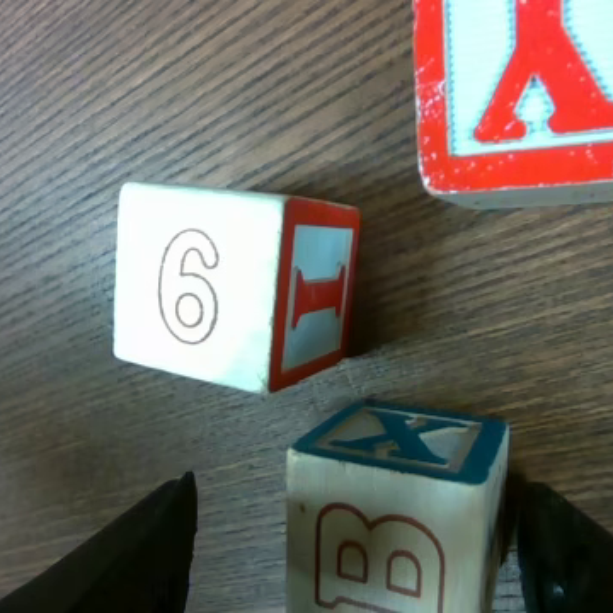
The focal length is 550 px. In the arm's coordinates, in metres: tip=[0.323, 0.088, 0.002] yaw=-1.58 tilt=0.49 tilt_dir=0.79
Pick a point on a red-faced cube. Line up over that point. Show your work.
Red-faced cube: at (557, 79)
Going straight down, the gripper lands at: (356, 507)
Offset right in the image ≈ 0.030 m
Offset up in the image ≈ 0.063 m
Image right, in the arm's axes = (cos(yaw), sin(yaw)) = (cos(-1.58), sin(-1.58)) = (-0.009, -1.000)
Image up, in the arm's axes = (-sin(yaw), cos(yaw)) = (1.000, -0.009)
Move = offset right × image right + offset up × image up = 0.030 × (-0.009, -1.000) + 0.063 × (1.000, -0.009) = (0.063, -0.031) m
Goal = tip + move = (0.323, 0.088) + (0.063, -0.031) = (0.386, 0.057) m
Distance to move = √(0.063² + (-0.031)²) = 0.070 m
Lined up already (within 0.02 m)? 0.070 ≥ 0.02, so no
